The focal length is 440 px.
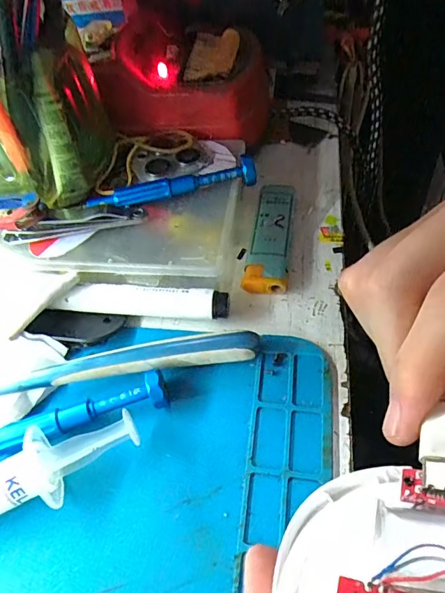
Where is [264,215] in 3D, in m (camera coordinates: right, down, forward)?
(0.024, -0.047, 0.254)

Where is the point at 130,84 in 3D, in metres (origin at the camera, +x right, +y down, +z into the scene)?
(-0.054, -0.125, 0.260)

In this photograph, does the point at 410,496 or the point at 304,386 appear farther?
the point at 304,386

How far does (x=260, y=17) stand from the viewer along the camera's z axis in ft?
0.982

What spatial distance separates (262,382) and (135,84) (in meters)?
0.188

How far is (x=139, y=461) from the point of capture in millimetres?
185

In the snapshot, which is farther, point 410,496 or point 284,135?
point 284,135

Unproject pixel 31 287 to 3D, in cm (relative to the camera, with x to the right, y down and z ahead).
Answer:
(-9.5, -0.5, 22.0)

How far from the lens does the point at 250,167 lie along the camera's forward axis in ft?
0.774

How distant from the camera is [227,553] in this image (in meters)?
0.160

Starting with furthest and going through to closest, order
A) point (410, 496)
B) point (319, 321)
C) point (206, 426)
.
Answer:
point (319, 321) > point (206, 426) > point (410, 496)

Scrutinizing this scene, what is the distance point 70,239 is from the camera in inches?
9.00

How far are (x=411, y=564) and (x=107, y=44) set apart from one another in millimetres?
292

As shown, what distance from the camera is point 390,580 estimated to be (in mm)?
102

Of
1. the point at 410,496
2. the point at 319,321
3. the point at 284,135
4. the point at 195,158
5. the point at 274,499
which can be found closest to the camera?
the point at 410,496

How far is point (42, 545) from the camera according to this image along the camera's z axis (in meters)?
0.170

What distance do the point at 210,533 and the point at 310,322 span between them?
0.104 meters

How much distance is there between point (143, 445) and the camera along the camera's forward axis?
18.7cm

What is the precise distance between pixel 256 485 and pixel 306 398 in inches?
1.68

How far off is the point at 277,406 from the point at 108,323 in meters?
0.094

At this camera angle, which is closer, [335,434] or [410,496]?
[410,496]

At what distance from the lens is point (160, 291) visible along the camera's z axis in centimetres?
21.8

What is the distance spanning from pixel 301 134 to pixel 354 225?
7.7 cm
